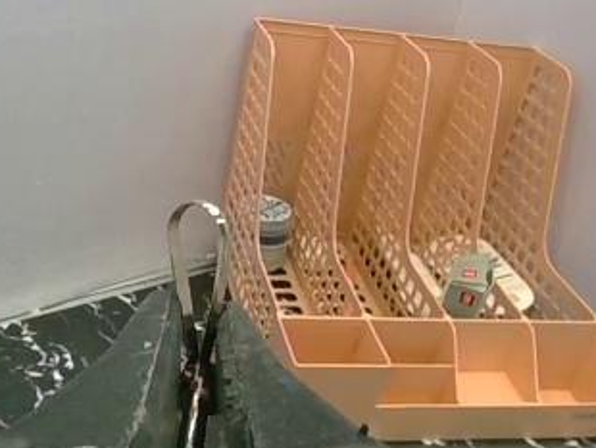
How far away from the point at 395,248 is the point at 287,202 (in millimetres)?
141

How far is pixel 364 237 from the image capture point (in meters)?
0.90

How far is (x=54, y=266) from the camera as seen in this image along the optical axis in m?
0.75

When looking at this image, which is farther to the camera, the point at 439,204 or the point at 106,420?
the point at 439,204

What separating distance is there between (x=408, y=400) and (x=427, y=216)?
0.942 ft

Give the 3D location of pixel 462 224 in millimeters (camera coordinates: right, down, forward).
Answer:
(178, 0, 858)

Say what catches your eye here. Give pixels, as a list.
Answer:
- keyring (193,239)
- orange file organiser (416,235)

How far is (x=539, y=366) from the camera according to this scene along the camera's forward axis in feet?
2.47

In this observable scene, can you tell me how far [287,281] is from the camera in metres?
0.86

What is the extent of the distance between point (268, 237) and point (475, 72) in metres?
0.28

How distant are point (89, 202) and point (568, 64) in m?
0.53

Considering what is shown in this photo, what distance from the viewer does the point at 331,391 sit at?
63.0cm

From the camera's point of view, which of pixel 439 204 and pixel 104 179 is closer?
pixel 104 179

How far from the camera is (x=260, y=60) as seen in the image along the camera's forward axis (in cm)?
75.8

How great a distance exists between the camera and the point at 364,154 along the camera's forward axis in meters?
0.88

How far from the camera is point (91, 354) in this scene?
69.2 cm

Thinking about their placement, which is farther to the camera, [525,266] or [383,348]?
[525,266]

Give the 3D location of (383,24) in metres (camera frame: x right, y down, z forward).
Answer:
(0.096, -0.230, 0.884)
